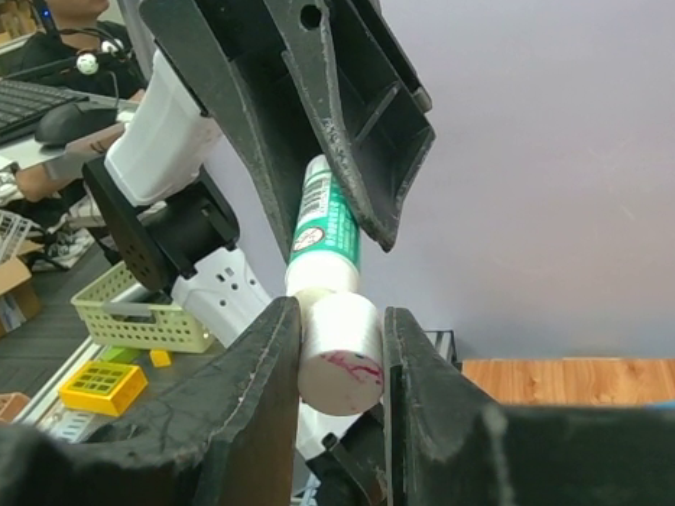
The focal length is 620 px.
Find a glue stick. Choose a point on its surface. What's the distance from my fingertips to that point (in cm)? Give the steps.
Where the fingertips would meet: pixel (343, 314), depth ≈ 14.9 cm
Glue stick: pixel (325, 250), depth ≈ 15.8 cm
Ahead = object depth - fingertip depth = 15.8 - 14.9 = 0.9 cm
Right of the fingertips ≈ -0.5 cm
Down from the fingertips ≈ -1.5 cm
Distance = sqrt(ahead^2 + right^2 + down^2) = sqrt(0.9^2 + (-0.5)^2 + (-1.5)^2) = 1.8 cm
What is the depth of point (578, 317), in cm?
79.3
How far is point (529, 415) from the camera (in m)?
0.035
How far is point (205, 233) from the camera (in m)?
0.549
